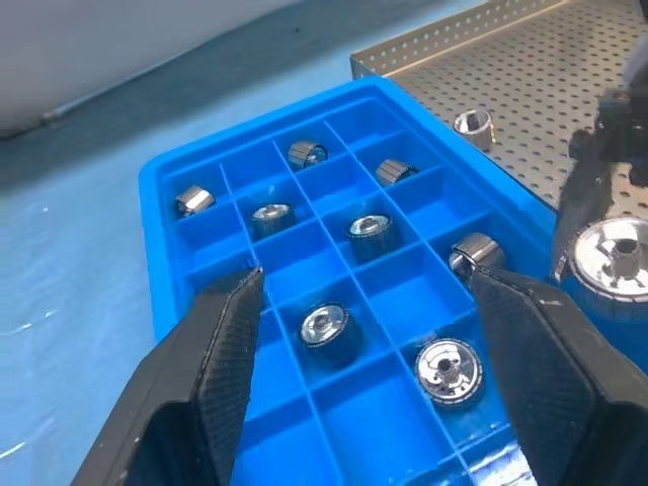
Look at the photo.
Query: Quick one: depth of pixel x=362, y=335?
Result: 0.243 meters
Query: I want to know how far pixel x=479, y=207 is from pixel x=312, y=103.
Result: 0.174 meters
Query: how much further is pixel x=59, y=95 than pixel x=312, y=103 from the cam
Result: 0.208 meters
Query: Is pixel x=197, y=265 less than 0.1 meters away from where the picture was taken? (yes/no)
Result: no
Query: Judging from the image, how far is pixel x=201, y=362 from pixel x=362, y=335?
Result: 0.187 meters
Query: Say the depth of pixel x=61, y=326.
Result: 0.331 meters
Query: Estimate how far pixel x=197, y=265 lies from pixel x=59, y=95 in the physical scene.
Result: 0.444 meters
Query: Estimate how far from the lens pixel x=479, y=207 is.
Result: 0.260 meters
